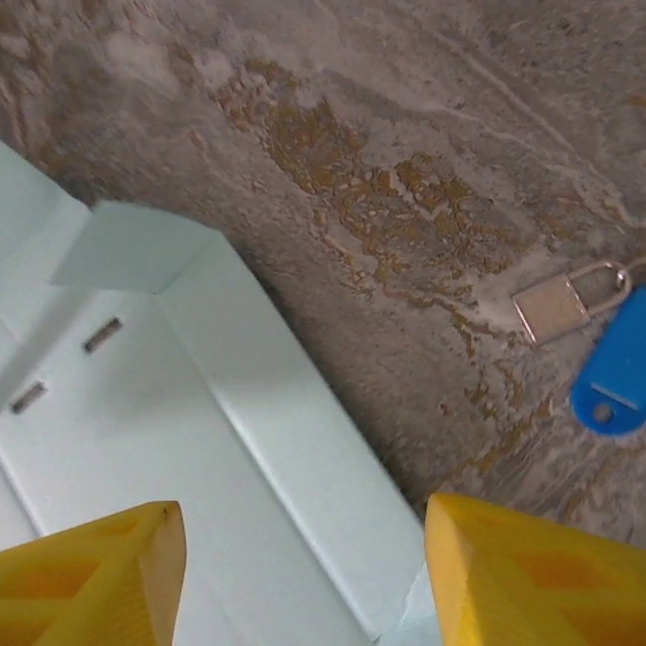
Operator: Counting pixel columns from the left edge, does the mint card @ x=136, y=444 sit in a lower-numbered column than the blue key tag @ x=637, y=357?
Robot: yes
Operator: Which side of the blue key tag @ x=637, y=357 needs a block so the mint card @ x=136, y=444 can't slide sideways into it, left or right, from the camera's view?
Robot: left
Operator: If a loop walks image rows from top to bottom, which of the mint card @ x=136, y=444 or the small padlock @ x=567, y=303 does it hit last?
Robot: the mint card
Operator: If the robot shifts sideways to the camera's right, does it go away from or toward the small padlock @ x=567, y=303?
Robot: toward
